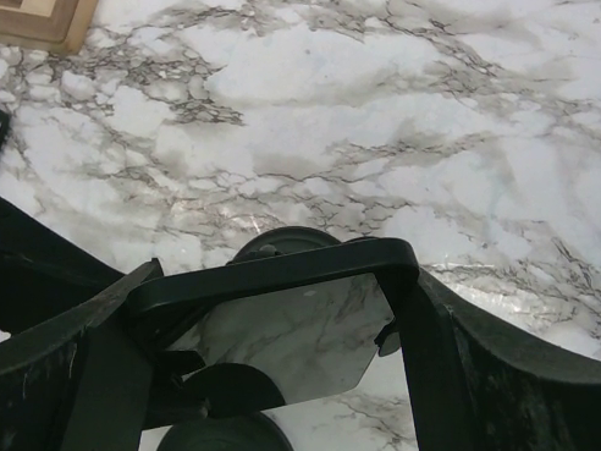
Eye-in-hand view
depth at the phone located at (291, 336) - 5.6 inches
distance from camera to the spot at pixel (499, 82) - 14.6 inches
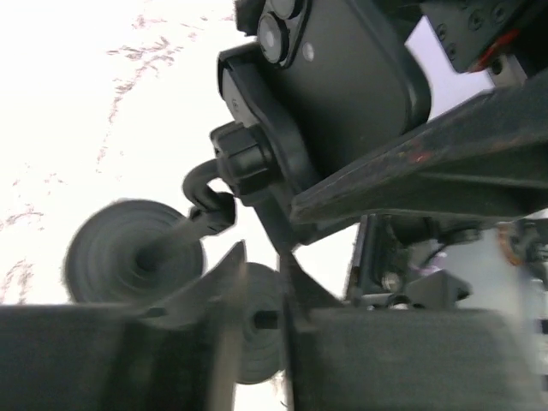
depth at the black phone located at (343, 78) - 3.7 inches
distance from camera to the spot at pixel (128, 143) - 12.3 inches
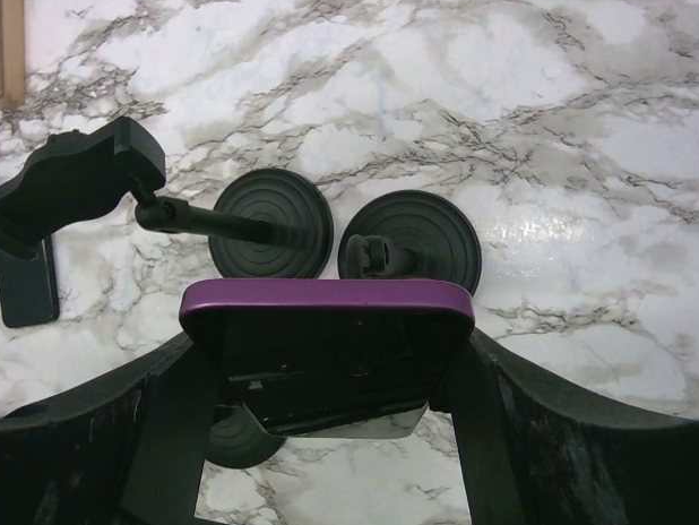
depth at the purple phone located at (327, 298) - 3.9 inches
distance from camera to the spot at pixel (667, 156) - 12.1 inches
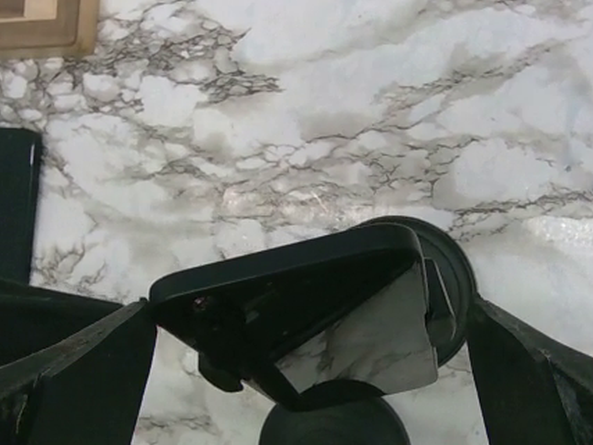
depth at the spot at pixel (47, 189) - 19.3 inches
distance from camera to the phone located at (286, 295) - 5.7 inches
